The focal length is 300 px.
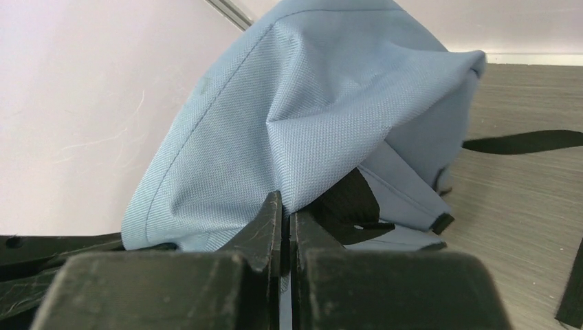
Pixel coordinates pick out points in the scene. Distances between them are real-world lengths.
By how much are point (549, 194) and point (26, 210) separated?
92.0 cm

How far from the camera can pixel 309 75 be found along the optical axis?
0.14 meters

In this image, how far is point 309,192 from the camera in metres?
0.13

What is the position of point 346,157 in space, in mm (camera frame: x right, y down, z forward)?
(24, -4, 132)

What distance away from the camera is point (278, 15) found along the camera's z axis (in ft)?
0.46

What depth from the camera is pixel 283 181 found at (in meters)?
0.13

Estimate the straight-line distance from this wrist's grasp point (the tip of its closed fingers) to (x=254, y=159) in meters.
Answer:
0.03

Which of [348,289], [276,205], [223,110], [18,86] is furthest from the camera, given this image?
[18,86]

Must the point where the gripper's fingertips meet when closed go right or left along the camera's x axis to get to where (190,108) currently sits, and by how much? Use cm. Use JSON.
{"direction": "left", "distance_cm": 4.7}

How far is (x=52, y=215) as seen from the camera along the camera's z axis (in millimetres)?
626

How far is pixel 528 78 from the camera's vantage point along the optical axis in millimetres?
474

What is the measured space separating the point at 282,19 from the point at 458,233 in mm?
464

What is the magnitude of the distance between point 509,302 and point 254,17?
79.6 cm

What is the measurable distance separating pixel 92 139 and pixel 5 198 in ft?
0.60

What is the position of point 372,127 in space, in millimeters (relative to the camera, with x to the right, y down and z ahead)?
(36, -17, 135)

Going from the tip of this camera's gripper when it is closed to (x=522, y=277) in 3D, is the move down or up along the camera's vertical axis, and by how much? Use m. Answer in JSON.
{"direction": "down", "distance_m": 0.139}

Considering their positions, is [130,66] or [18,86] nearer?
[18,86]

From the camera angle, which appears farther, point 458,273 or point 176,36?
point 176,36

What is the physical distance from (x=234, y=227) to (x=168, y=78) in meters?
0.67

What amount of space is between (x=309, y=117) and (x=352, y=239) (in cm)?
8.1

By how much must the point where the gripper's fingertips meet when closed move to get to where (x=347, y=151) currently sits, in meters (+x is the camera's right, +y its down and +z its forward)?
(0.027, -0.023, -0.018)

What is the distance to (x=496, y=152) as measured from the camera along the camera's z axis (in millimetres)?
474

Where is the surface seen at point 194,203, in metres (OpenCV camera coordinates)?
(-0.051, 0.019, 0.153)

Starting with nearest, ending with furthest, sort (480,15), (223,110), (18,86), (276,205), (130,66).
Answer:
(276,205) → (223,110) → (480,15) → (18,86) → (130,66)

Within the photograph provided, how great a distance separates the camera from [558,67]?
45.4 cm

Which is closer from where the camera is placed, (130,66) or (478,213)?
(478,213)

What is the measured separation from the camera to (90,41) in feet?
1.93
